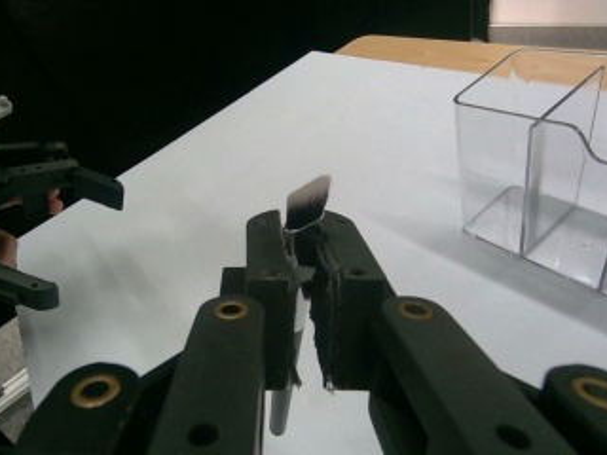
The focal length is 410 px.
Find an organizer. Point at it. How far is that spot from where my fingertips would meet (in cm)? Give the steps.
Where the fingertips would meet: at (289, 251), depth ~ 11.2 cm
Organizer: at (596, 165), depth ~ 17.7 cm
Forward = object depth - fingertip depth = 17.7 - 11.2 = 6.5 cm
Right of the fingertips ~ 13.8 cm
Down from the fingertips ~ -3.3 cm
Total distance = sqrt(forward**2 + right**2 + down**2) = sqrt(6.5**2 + 13.8**2 + (-3.3)**2) = 15.6 cm
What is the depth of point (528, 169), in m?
0.21
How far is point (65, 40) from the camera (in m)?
1.05
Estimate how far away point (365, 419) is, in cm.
21.8
